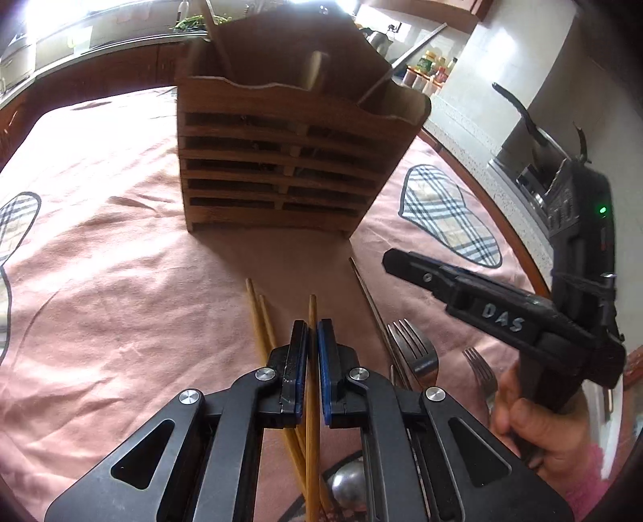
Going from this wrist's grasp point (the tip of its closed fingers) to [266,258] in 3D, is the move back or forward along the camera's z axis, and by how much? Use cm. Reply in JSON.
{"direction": "forward", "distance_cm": 4.9}

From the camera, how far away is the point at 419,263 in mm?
140

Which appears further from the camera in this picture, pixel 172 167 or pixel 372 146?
pixel 172 167

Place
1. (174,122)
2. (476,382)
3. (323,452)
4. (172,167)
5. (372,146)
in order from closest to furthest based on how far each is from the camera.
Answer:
(323,452), (372,146), (476,382), (172,167), (174,122)

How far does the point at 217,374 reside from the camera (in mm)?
124

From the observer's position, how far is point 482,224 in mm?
323

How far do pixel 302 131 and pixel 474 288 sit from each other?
0.384 feet

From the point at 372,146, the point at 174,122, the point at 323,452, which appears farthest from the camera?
the point at 174,122

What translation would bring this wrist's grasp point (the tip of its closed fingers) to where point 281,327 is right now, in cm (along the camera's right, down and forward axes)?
(-1.8, 0.5, 2.2)

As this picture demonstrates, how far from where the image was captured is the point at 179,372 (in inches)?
4.58

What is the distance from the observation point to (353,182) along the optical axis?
0.551 ft

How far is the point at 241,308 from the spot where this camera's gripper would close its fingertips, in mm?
48

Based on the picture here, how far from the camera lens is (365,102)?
0.157m

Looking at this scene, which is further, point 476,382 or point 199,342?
point 476,382

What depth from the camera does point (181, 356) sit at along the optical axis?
12.2 centimetres

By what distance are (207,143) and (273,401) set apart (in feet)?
0.429

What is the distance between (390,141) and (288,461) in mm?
201

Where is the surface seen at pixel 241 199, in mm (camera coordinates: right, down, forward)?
(-48, -45, 167)

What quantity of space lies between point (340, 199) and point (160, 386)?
173 mm

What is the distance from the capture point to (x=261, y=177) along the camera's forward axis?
0.485 ft

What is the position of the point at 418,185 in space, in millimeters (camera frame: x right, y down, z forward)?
(156, -112, 320)

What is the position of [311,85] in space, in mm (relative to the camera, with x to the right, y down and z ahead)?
(1, -92, 104)

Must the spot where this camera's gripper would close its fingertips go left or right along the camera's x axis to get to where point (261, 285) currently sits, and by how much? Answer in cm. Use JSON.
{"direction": "left", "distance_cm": 3.2}

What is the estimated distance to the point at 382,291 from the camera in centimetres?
19.4

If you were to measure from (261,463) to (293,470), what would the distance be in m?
0.018

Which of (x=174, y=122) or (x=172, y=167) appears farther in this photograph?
(x=174, y=122)

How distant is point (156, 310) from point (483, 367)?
267 mm
